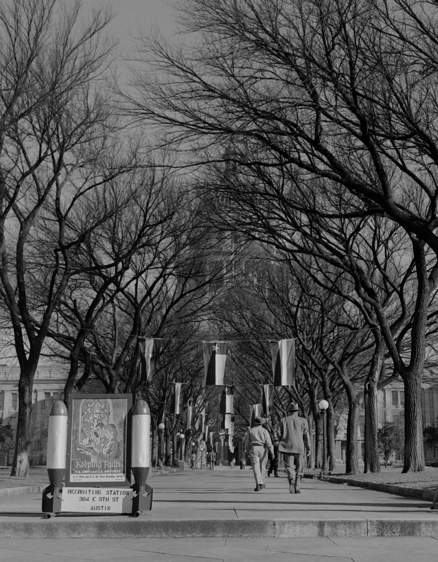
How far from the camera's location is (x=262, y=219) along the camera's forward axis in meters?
19.9

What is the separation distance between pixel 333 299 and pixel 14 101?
1918 cm

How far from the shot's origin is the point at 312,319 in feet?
119

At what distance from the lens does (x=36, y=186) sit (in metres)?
21.9

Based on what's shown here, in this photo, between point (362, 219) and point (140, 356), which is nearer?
point (362, 219)

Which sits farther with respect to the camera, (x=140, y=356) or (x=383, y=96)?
(x=140, y=356)

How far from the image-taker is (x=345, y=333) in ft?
112

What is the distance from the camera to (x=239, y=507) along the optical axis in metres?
10.5

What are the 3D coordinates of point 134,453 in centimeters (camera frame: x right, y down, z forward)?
(-102, 209, 882)

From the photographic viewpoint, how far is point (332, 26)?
1521cm

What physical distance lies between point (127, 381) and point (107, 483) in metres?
27.7

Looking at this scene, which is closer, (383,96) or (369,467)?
(383,96)

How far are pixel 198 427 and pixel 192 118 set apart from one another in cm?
5479

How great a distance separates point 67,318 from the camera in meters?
29.9

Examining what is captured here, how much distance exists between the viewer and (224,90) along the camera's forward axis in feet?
53.6

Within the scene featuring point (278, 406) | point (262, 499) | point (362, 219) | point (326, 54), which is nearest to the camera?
point (262, 499)

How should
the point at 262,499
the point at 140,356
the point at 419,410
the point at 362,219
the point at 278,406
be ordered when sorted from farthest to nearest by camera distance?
the point at 278,406, the point at 140,356, the point at 362,219, the point at 419,410, the point at 262,499

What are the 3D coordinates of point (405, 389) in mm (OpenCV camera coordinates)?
(4933, 2854, 19195)

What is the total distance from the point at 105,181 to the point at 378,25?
395 inches

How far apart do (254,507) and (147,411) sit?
8.82 ft

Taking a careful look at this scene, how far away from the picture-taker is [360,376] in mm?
45029

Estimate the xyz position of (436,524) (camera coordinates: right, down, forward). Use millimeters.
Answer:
(2406, 2690, 7969)

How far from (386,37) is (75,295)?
18918 mm
